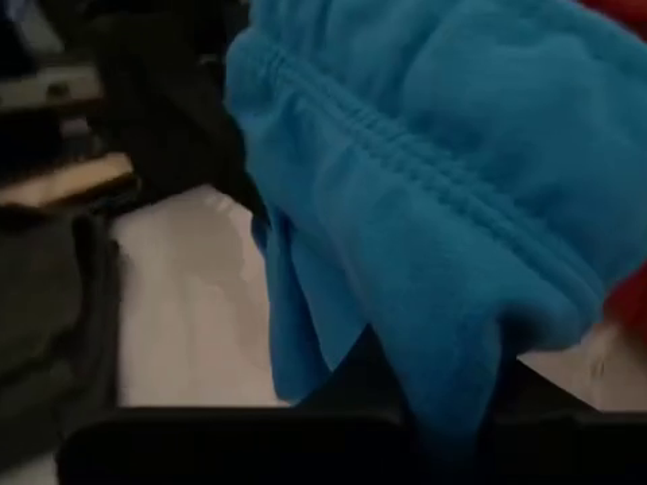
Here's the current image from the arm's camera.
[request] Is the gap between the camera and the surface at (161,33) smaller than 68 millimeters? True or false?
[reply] False.
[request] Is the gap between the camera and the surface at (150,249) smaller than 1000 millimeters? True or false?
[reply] True.
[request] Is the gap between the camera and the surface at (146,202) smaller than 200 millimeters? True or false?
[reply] False.
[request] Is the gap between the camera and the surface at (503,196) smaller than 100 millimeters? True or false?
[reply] True.
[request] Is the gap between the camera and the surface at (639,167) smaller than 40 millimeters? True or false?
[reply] False.
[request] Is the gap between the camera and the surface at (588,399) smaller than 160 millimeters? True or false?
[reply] False.
